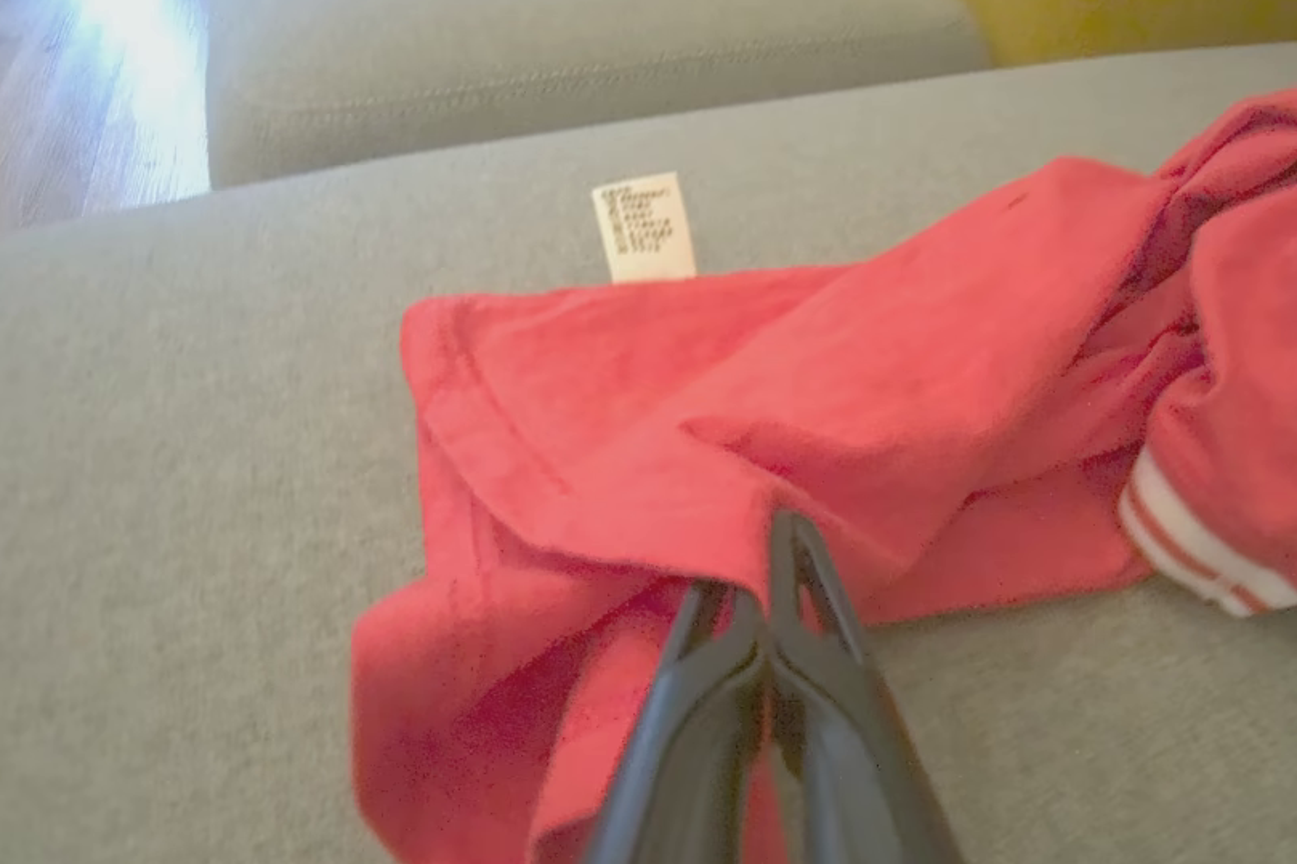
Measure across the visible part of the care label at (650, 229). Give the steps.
Actual size ≈ 2.5 cm
Opposite edges: (601, 239), (686, 222)
Apparent size = √((686 − 601)² + (239 − 222)²) = 87 px
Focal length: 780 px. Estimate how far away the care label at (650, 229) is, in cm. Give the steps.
Distance = focal length × actual size / apparent size = 780 × 2.5 / 87 = 22.4 cm
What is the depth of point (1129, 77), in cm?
39.5
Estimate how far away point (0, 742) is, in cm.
14.2
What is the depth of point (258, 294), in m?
0.240
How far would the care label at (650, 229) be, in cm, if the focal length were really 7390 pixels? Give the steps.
Distance = focal length × actual size / apparent size = 7390 × 2.5 / 87 = 212.4 cm
